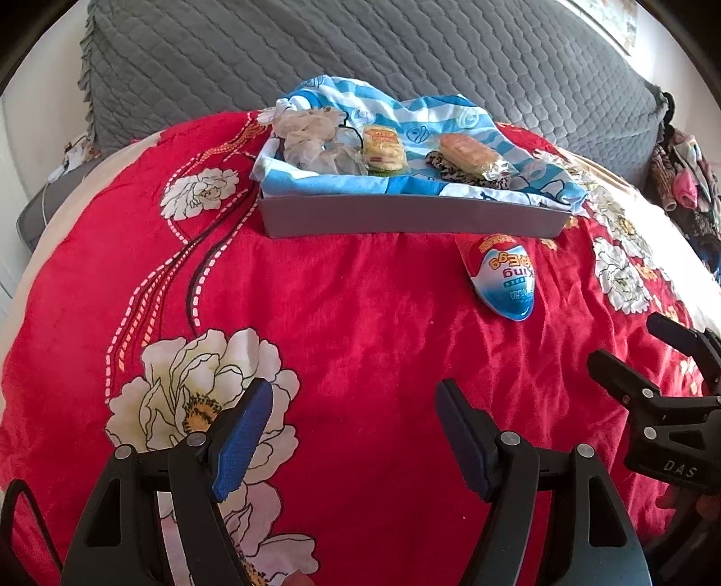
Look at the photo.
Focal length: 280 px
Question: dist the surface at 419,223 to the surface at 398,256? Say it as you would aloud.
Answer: Four centimetres

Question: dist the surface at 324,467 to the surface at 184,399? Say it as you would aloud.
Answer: Nine centimetres

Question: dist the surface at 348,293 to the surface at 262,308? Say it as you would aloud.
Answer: Six centimetres

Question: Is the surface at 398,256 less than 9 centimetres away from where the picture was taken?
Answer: No

